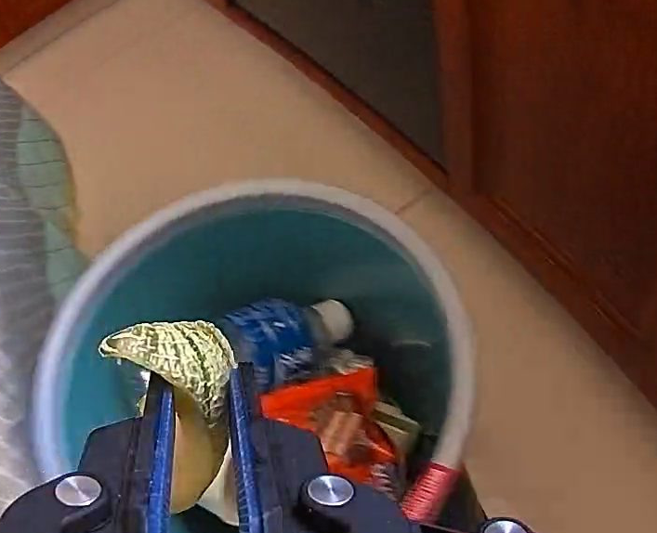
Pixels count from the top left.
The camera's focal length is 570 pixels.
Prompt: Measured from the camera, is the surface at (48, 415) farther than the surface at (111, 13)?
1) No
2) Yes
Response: 1

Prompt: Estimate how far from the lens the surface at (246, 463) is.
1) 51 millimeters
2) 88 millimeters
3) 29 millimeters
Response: 2

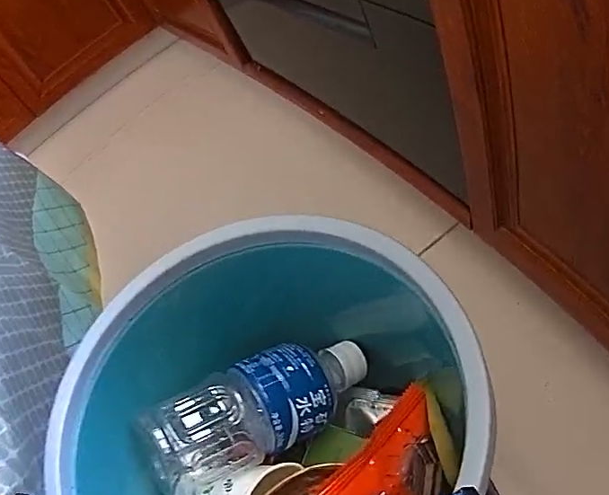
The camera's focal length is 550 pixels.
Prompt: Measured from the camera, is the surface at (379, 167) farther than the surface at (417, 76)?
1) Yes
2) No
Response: 1

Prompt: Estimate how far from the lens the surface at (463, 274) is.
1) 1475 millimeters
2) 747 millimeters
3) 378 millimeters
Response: 2

